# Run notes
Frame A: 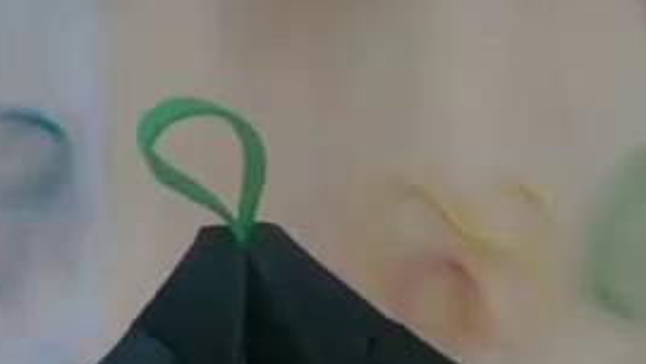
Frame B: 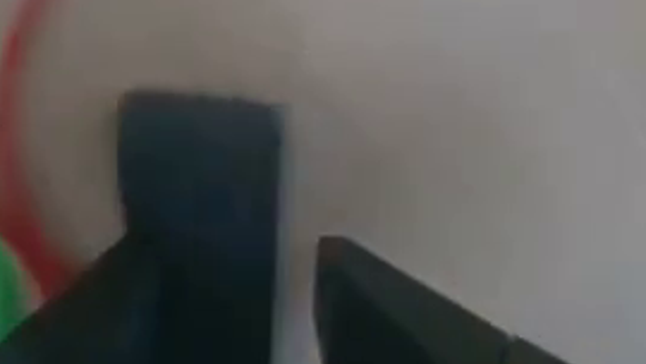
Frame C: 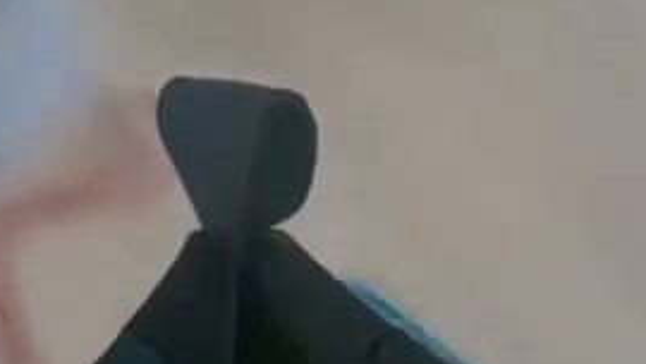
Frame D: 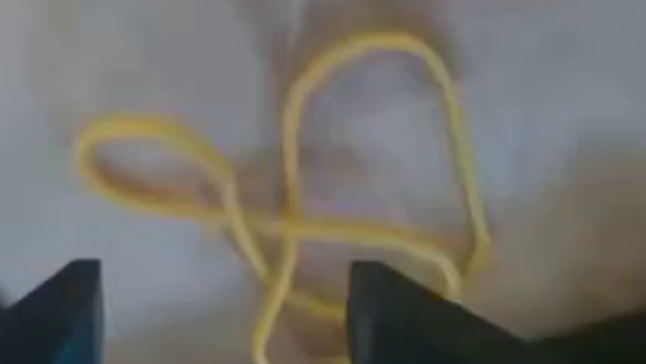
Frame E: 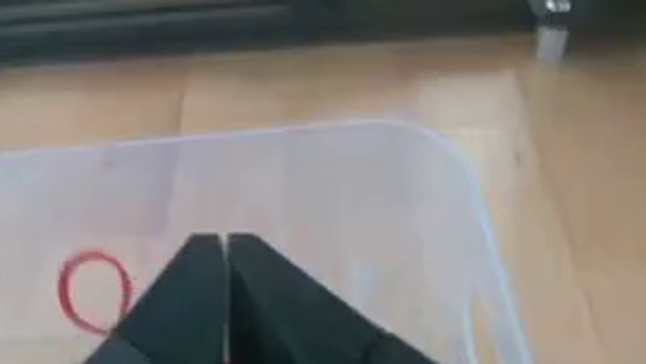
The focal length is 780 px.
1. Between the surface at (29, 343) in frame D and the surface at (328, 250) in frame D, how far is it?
0.074 m
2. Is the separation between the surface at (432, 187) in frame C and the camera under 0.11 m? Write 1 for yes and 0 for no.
0
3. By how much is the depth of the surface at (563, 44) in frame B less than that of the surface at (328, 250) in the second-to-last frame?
0.029 m
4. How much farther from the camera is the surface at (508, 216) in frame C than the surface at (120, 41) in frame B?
0.181 m
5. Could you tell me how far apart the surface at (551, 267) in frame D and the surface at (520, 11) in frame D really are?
0.054 m
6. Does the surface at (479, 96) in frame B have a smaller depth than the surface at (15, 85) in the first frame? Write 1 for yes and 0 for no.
1
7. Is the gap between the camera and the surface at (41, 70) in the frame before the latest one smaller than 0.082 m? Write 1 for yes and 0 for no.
0
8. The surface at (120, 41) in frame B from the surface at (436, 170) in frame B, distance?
0.045 m
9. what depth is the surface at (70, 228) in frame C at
0.265 m
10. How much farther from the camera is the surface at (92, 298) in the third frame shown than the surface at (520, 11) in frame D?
0.149 m
